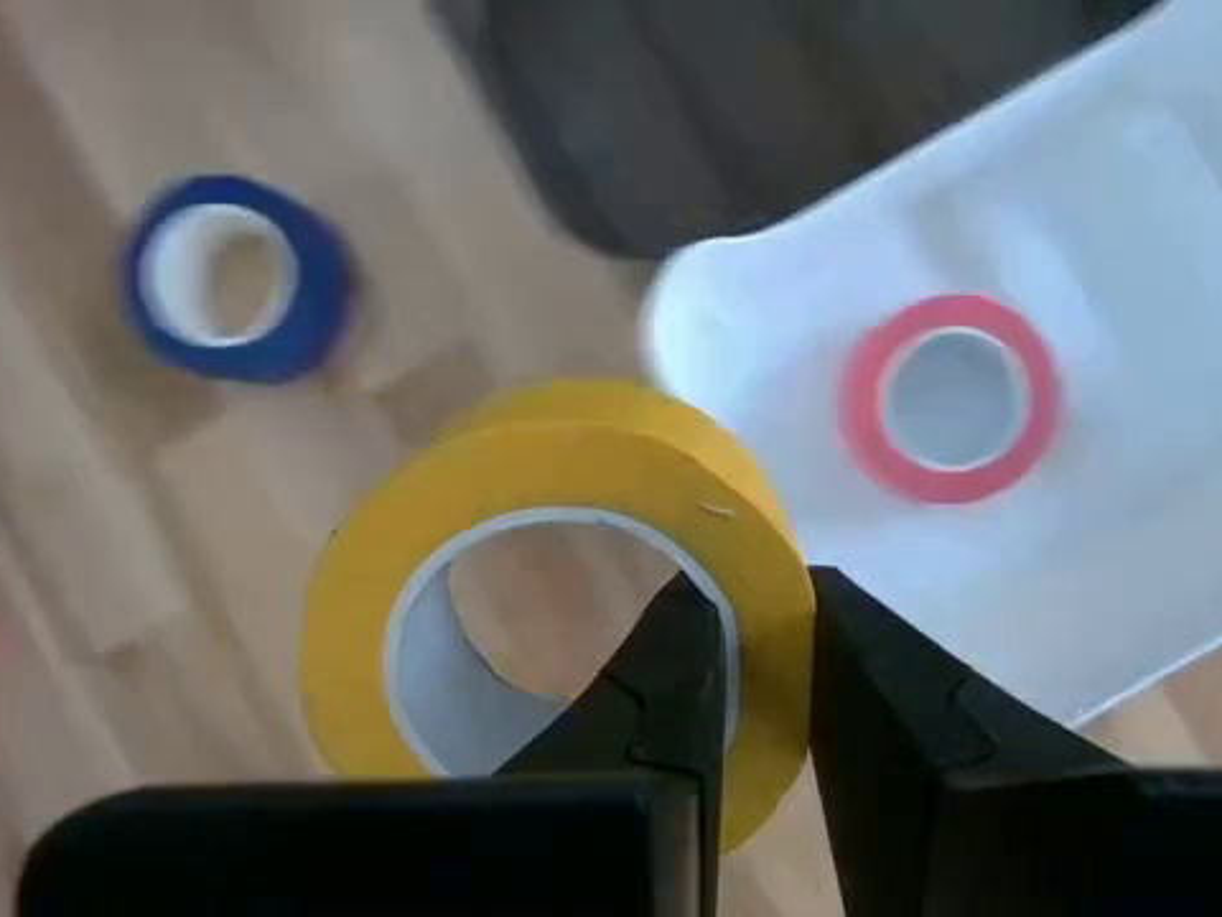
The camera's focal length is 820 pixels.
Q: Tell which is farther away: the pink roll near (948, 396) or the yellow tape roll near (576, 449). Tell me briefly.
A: Probably the pink roll.
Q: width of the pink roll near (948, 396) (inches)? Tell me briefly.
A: I'd say 2.4 inches.
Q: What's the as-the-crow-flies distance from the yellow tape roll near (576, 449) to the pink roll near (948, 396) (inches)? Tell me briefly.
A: 6.7 inches or so.
